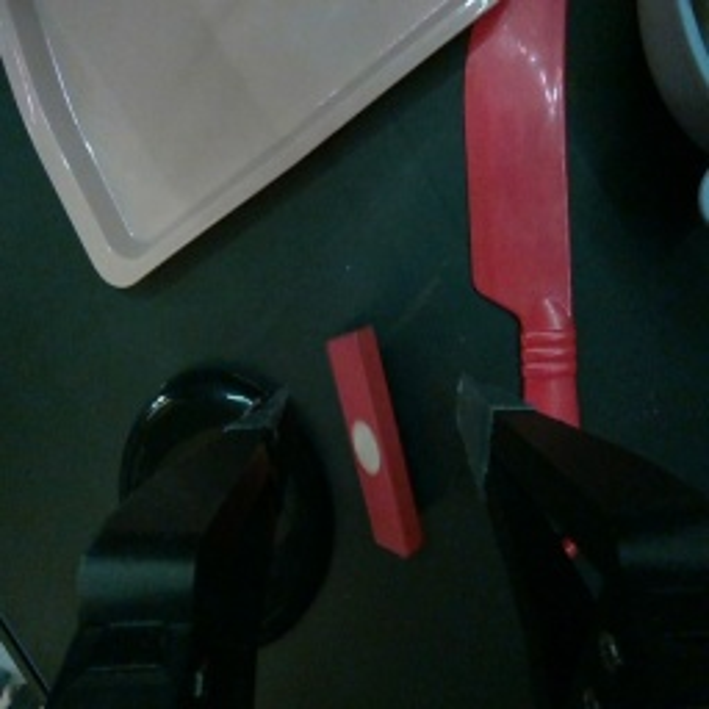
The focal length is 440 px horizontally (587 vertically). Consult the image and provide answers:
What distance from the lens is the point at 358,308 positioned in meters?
0.194

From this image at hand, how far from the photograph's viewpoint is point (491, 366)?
184 mm
